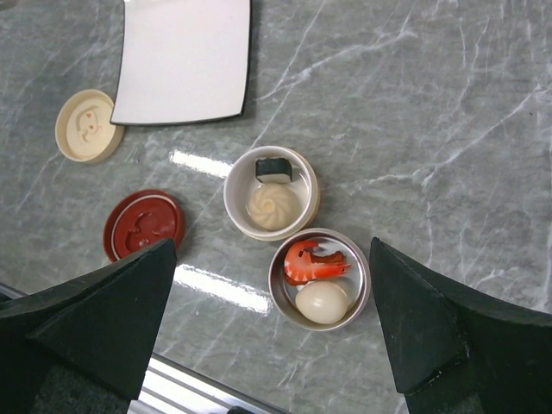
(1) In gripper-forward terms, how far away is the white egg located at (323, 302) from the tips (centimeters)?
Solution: Approx. 7.9 centimeters.
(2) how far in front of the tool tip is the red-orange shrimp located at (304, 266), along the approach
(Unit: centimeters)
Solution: About 11.4 centimeters, forward only.
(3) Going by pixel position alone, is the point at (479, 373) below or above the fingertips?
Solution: In the photo, the point at (479, 373) is below the fingertips.
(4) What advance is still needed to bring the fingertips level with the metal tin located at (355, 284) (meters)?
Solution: Close to 0.105 meters.
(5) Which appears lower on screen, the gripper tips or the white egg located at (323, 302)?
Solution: The white egg located at (323, 302) is lower in the image.
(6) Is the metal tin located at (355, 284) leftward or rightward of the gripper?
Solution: It's right for the metal tin located at (355, 284).
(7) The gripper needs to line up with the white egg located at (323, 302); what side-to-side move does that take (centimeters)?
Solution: Maybe 5.0 centimeters to the right.
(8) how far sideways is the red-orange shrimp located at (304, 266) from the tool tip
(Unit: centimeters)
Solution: Looks like 2.9 centimeters to the right.
